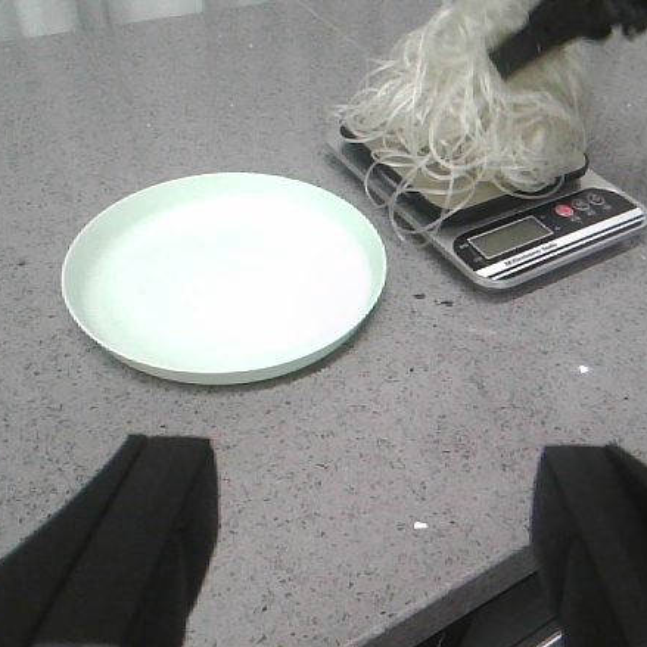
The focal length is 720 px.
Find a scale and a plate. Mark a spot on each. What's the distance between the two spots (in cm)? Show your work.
Scale: at (507, 239), depth ≈ 45.0 cm
Plate: at (229, 276), depth ≈ 43.1 cm
Gap in the image plane ≈ 17.1 cm
Depth gap = 45.0 - 43.1 = 1.9 cm
Straight-line distance = sqrt(gap in the image plane^2 + depth gap^2) = sqrt(17.1^2 + 1.9^2) = 17.2 cm
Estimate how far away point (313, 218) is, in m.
0.472
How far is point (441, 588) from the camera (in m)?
0.304
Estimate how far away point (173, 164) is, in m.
0.531
